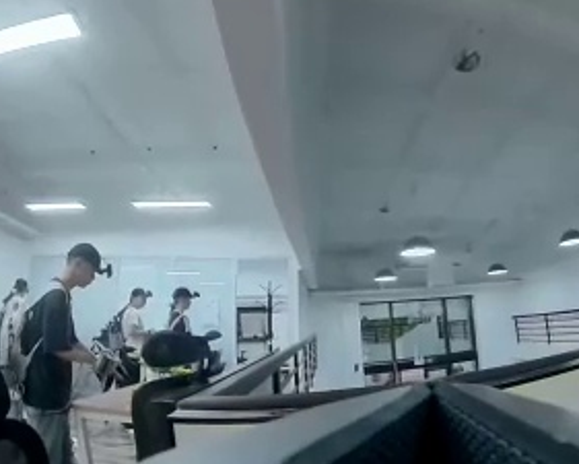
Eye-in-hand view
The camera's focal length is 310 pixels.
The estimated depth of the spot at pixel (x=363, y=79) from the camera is 3.02m.
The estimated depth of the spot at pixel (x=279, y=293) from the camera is 5.35m.
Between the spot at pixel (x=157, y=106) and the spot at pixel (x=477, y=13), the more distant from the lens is the spot at pixel (x=157, y=106).
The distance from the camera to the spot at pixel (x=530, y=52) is 2.13m.
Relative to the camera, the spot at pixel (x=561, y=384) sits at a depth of 0.54m.
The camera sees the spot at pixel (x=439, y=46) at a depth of 2.42m.
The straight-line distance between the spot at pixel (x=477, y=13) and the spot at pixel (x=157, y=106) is 3.55m.
